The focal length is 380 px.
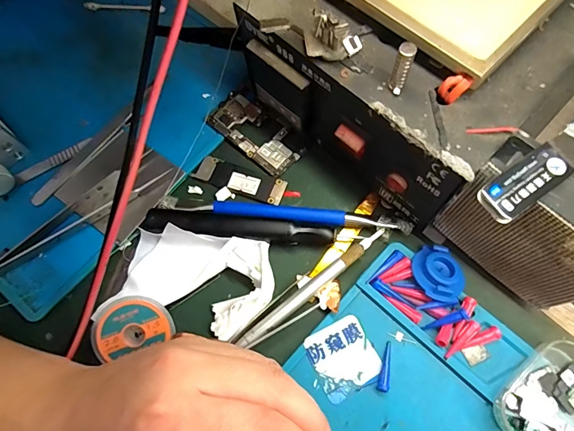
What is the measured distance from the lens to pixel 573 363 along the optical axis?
0.208 meters

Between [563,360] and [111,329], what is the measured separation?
0.260 m

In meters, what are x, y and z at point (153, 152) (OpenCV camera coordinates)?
(-0.095, -0.045, 0.277)

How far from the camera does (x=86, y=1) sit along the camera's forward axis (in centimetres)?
33.4

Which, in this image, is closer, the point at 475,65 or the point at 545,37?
the point at 475,65

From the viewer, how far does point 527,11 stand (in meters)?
0.180

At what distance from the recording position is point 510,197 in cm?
16.0

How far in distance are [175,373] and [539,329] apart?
0.211m

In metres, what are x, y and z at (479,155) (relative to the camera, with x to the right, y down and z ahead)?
(0.091, -0.028, 0.175)

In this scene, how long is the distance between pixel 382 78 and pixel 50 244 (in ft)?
0.765

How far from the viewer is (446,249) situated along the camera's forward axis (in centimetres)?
23.8

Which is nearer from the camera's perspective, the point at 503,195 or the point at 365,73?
the point at 503,195

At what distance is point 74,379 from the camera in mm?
197

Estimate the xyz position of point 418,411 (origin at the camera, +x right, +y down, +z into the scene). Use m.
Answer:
(0.075, 0.111, 0.212)

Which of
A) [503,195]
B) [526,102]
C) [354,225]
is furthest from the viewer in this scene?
[354,225]

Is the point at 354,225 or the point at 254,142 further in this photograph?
the point at 254,142

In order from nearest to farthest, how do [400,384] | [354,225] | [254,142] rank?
[400,384] → [354,225] → [254,142]

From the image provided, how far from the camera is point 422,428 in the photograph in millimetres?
209

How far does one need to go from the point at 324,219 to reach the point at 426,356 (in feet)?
0.337

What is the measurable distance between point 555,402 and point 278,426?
15.5 cm

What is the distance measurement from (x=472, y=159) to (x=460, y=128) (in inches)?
0.68

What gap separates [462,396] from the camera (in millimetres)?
213

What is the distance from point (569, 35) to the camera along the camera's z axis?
19.6 centimetres
